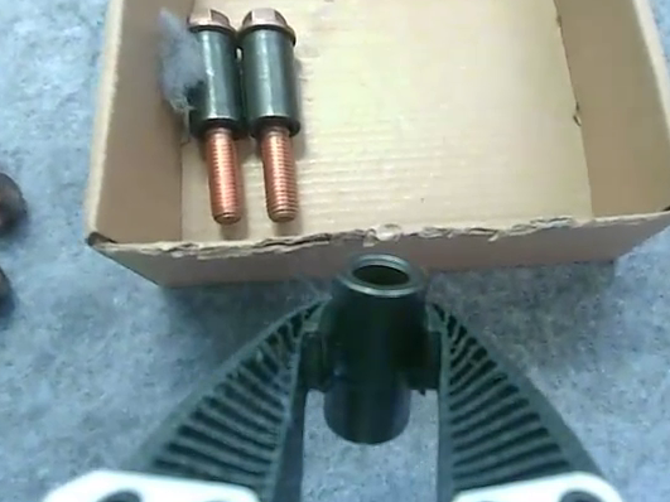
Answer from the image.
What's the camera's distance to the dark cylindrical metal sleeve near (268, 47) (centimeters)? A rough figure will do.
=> 19 cm.
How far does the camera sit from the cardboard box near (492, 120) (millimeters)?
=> It's 204 mm away.
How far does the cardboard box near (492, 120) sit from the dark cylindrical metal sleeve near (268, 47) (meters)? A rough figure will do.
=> Roughly 0.08 m.
